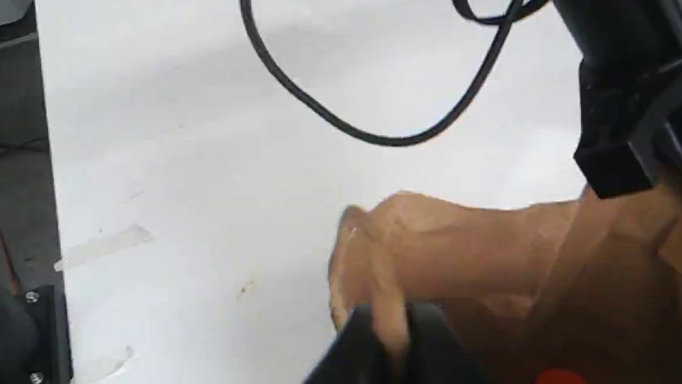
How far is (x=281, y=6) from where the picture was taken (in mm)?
793

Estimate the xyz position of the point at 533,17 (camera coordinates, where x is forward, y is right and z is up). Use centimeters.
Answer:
(74.1, 19.9, 18.0)

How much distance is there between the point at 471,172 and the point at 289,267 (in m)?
0.18

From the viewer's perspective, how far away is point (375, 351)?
98 millimetres

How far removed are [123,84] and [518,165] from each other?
15.73 inches

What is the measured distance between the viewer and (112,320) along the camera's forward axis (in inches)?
23.74

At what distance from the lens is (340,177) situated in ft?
2.15

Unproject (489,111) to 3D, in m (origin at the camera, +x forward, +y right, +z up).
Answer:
(0.678, 0.139, 0.076)

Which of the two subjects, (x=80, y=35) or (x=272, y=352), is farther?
(x=80, y=35)

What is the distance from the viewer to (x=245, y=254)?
24.51 inches

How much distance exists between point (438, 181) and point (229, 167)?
0.19 meters

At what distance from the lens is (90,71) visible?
2.522ft

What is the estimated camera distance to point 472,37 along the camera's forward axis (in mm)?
736

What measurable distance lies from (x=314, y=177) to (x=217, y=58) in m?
0.19

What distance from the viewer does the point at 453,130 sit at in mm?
669

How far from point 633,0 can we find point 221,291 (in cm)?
42.4

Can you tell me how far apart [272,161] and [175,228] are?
104 millimetres

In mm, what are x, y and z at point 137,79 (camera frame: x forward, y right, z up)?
(753, -203, 113)

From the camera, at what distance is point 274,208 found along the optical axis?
0.65 meters
